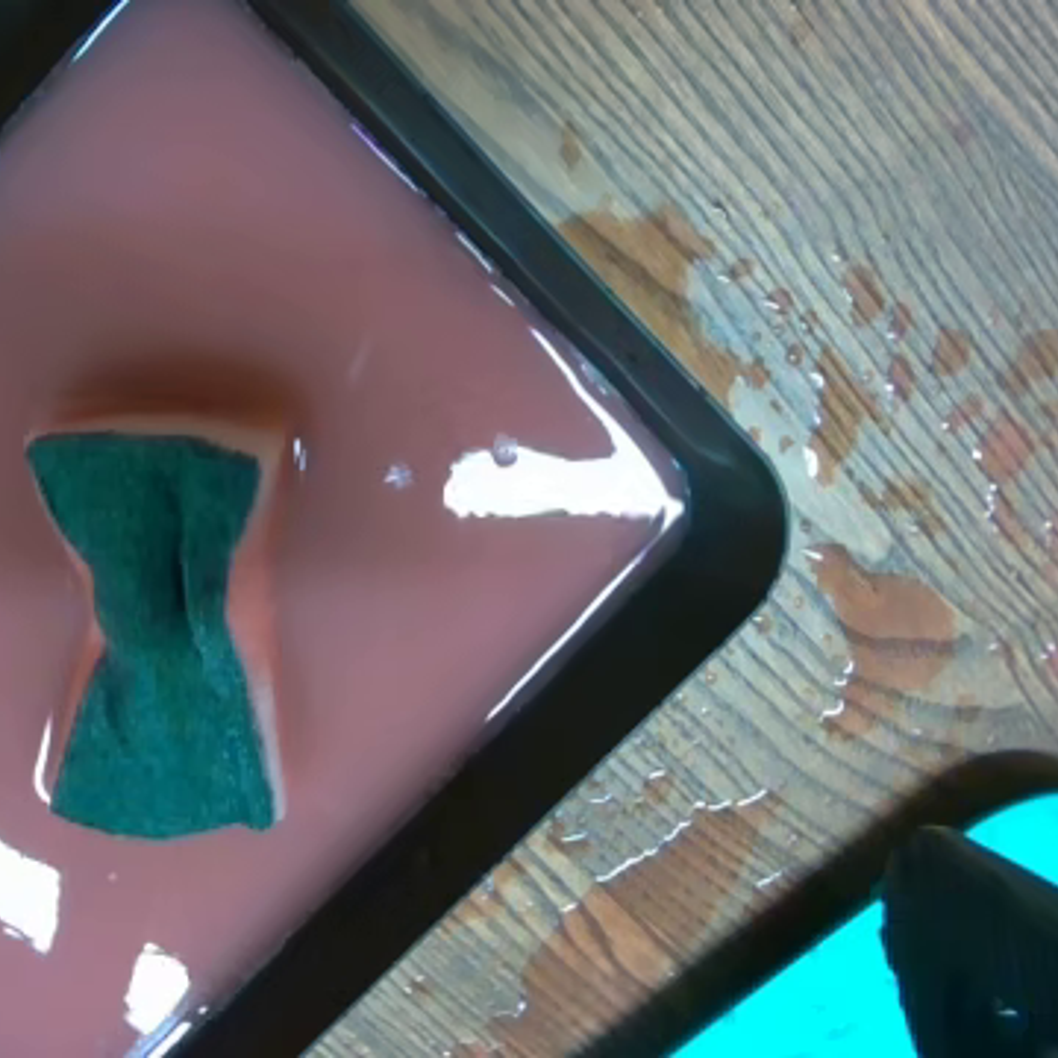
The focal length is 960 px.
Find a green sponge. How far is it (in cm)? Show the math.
Location: (166, 636)
Endpoints: (141, 435), (168, 837)
Size in the image = √((168 - 141)² + (837 - 435)²) = 403 px
True size ≈ 8.8 cm
Distance from the camera = focal length × true size / size in the image = 960 × 8.8 / 403 = 21.0 cm
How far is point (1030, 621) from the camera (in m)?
0.260
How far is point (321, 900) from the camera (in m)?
0.247
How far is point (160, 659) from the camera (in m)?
0.199
